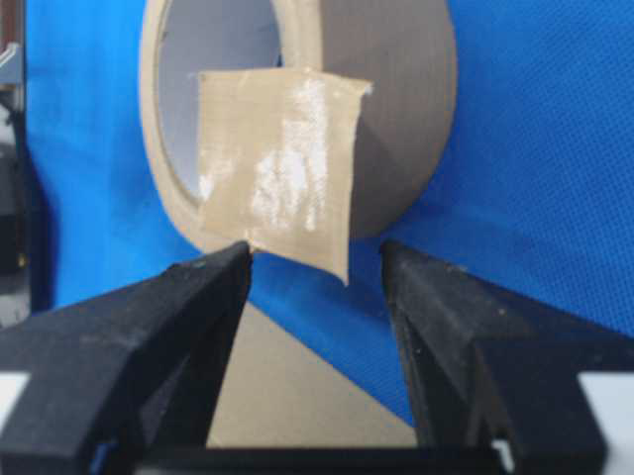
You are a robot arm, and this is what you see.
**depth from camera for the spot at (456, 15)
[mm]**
153 mm

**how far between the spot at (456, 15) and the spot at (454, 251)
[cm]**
5.8 cm

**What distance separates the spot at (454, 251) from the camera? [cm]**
15.9 cm

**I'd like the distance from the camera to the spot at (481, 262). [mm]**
152 mm

